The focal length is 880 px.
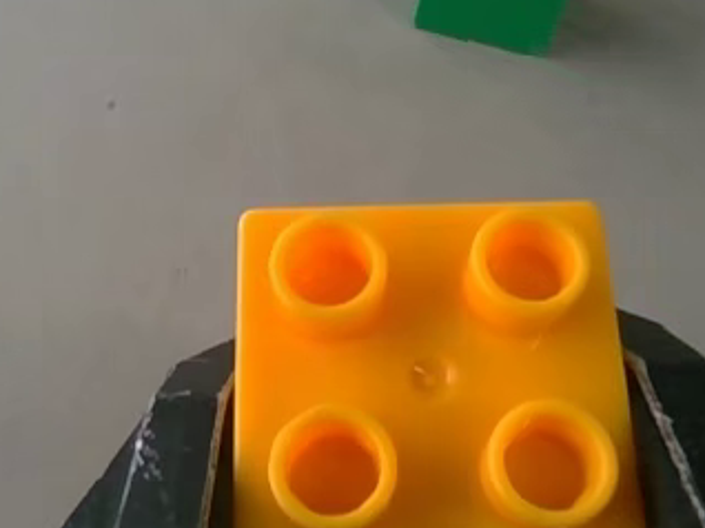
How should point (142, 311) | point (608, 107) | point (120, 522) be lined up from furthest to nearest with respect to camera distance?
point (608, 107) → point (142, 311) → point (120, 522)

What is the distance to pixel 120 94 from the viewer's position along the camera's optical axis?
18.6 cm

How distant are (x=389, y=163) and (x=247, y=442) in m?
0.114

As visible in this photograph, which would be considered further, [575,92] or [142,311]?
[575,92]

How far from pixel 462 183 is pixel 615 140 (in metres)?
0.037

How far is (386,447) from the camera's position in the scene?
0.072 metres

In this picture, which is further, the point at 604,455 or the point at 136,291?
the point at 136,291

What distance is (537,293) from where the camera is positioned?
0.276ft

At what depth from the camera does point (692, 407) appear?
73mm

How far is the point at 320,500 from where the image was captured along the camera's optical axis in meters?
0.074

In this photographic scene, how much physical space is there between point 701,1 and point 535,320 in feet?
0.566

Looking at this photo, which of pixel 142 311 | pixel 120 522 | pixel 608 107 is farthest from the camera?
pixel 608 107

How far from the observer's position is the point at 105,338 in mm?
153

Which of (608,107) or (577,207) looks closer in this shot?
(577,207)

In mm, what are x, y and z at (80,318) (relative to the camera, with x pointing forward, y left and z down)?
(155, 49, 10)

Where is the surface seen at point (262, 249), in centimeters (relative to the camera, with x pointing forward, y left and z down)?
(8.3, 0.9, -0.1)

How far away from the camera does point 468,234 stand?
83 millimetres

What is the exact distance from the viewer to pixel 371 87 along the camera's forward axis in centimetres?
19.4

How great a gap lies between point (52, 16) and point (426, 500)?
0.539 feet

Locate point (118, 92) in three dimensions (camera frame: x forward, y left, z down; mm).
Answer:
(186, 50, -37)

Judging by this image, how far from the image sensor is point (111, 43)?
7.66 inches

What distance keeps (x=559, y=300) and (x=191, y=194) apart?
0.358 ft
